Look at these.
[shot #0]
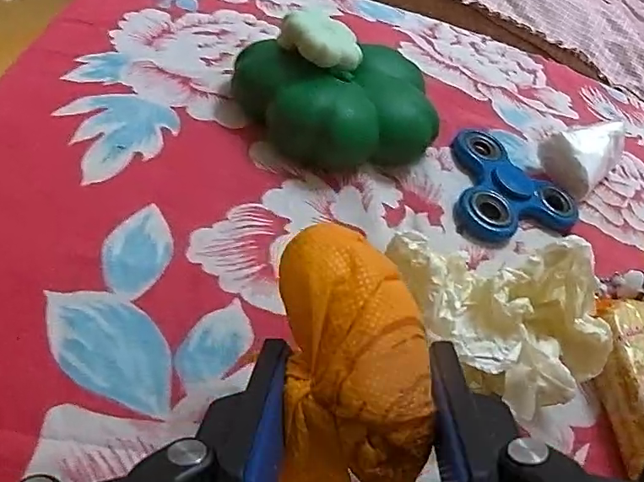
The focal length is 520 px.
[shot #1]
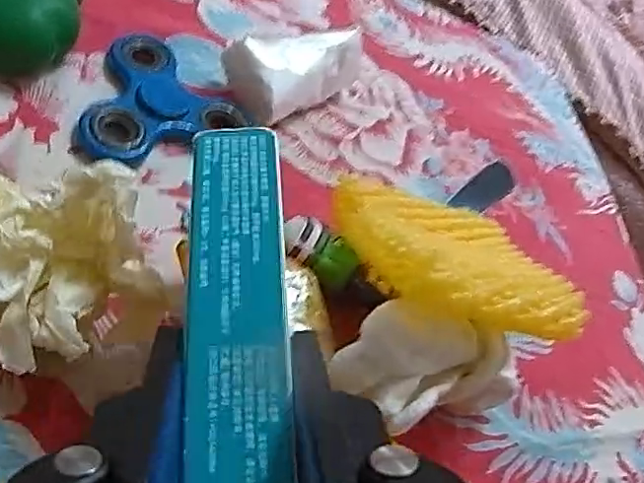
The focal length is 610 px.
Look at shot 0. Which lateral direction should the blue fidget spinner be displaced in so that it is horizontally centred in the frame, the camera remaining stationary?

left

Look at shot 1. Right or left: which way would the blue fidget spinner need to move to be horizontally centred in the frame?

right

